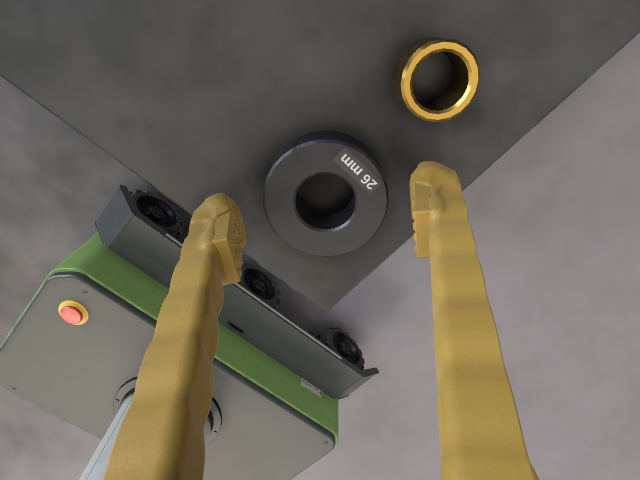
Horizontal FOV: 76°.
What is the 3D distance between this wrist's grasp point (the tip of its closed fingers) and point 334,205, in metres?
0.02

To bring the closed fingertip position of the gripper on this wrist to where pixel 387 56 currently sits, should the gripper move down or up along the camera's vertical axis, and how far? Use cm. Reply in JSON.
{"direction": "up", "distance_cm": 6.0}

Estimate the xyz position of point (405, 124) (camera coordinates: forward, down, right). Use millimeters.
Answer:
(177, -50, 37)

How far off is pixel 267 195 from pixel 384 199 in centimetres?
5.0

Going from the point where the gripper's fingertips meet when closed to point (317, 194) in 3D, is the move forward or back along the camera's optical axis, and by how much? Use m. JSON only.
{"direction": "forward", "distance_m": 0.020}

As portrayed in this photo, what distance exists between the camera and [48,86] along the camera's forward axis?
0.17 m

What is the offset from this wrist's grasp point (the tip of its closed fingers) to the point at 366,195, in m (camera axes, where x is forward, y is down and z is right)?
(0.001, -0.005, 0.018)

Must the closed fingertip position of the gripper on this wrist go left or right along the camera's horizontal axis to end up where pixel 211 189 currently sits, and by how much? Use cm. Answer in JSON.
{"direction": "left", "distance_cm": 5.3}

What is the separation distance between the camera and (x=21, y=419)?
113.3 cm

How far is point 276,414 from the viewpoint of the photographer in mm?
746

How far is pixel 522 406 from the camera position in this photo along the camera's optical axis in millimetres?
1059

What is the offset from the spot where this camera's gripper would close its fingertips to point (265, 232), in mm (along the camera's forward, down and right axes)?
(30, 10, -29)

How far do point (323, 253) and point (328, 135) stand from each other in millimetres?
52

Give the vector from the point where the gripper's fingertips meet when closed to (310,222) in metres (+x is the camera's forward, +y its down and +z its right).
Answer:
(0.012, 0.006, -0.006)

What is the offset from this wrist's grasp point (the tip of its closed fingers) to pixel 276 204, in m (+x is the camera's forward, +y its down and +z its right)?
(0.004, -0.001, -0.021)

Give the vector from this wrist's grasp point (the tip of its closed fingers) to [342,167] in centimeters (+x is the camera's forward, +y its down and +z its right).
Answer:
(-0.5, -1.6, 0.7)

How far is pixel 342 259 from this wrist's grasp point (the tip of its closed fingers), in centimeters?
4.4

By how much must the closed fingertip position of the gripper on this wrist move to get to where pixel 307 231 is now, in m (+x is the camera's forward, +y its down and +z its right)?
(0.009, 0.010, -0.008)

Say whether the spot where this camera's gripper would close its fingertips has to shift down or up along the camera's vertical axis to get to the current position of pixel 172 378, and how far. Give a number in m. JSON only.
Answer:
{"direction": "down", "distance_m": 0.042}

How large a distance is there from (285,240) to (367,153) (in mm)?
52
